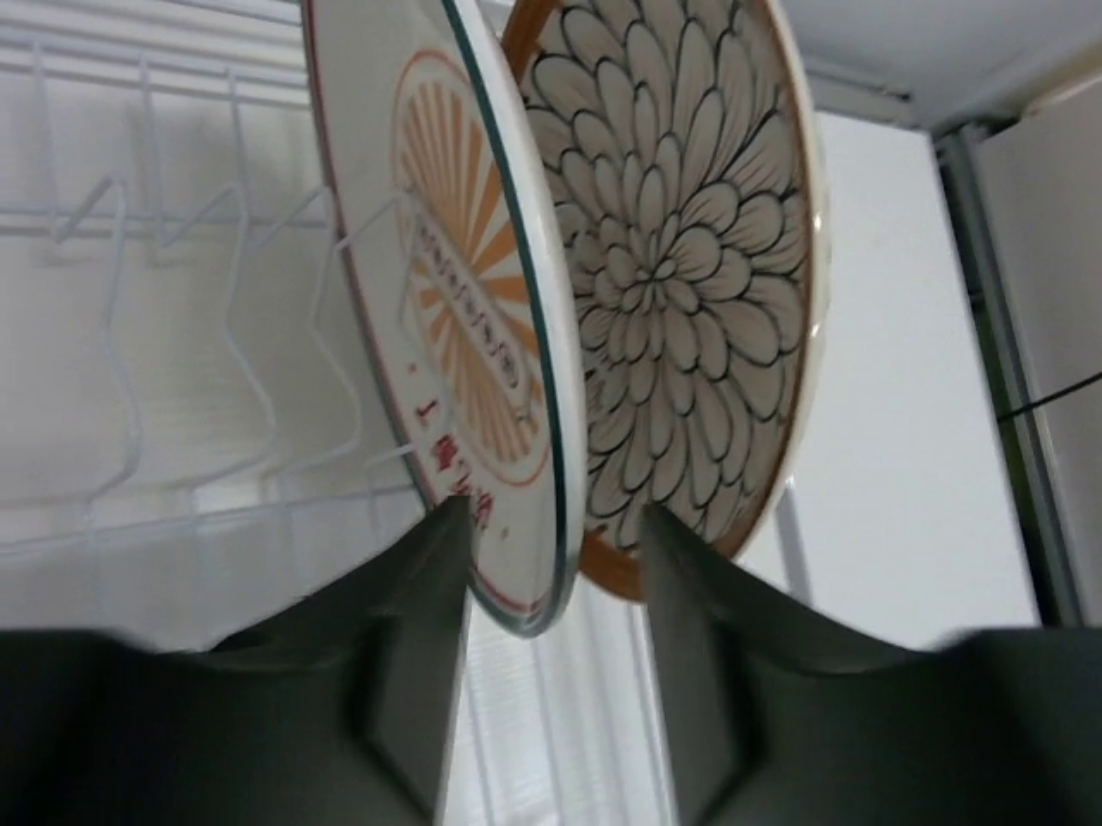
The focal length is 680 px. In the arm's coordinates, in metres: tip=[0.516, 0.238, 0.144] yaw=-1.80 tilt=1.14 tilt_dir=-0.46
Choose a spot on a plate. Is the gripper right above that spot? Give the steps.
Plate: pixel (672, 116)
Going straight down, the gripper lands at: (388, 549)
Gap right in the picture ≈ 0.022 m
Gap up in the picture ≈ 0.095 m
Picture right, in the arm's axes = (cos(yaw), sin(yaw)) = (cos(-1.80), sin(-1.80)) = (-0.227, -0.974)
Picture up, in the arm's axes = (-sin(yaw), cos(yaw)) = (0.974, -0.227)
Move = gap right * picture right + gap up * picture up = 0.022 * (-0.227, -0.974) + 0.095 * (0.974, -0.227) = (0.088, -0.043) m
Goal = tip + move = (0.516, 0.238) + (0.088, -0.043) = (0.604, 0.195) m
Distance to move = sqrt(0.088^2 + (-0.043)^2) = 0.098 m
Lined up (within 0.02 m)? 0.098 >= 0.02, so no
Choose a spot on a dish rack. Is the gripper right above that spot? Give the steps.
Dish rack: pixel (200, 472)
Going straight down, the gripper lands at: (388, 549)
Gap right in the picture ≈ -0.073 m
Gap up in the picture ≈ 0.027 m
Picture right, in the arm's axes = (cos(yaw), sin(yaw)) = (cos(-1.80), sin(-1.80)) = (-0.227, -0.974)
Picture up, in the arm's axes = (-sin(yaw), cos(yaw)) = (0.974, -0.227)
Move = gap right * picture right + gap up * picture up = -0.073 * (-0.227, -0.974) + 0.027 * (0.974, -0.227) = (0.043, 0.065) m
Goal = tip + move = (0.516, 0.238) + (0.043, 0.065) = (0.559, 0.303) m
Distance to move = sqrt(0.043^2 + 0.065^2) = 0.078 m
Lined up (within 0.02 m)? 0.078 >= 0.02, so no
